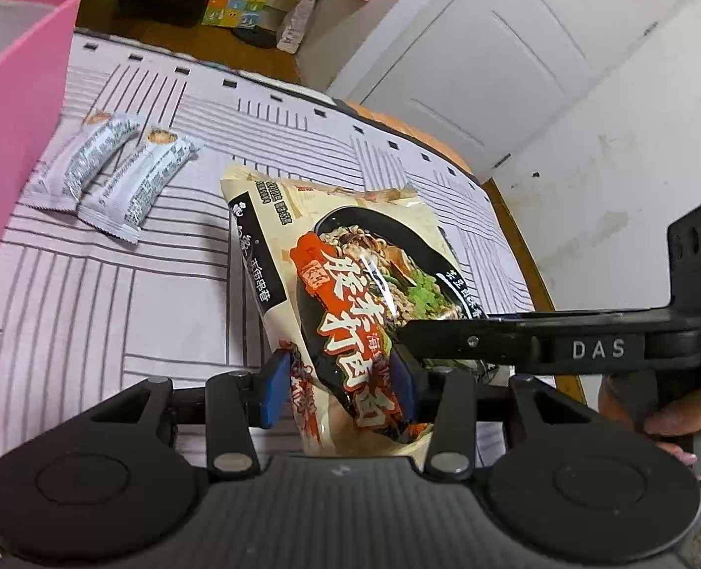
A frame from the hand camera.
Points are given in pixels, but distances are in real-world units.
Euclidean the spot at (570, 216)–the spot at (551, 78): 59.7 centimeters
the spot at (551, 78) depth (from camera): 119.5 centimeters
distance from camera to the spot at (184, 449): 15.8 centimeters
farther from viewpoint the spot at (570, 216) vs the spot at (163, 196): the spot at (570, 216)
range to the spot at (566, 117): 136.4 centimeters
the spot at (309, 80) depth: 128.1 centimeters
viewer distance to the spot at (609, 115): 119.5 centimeters
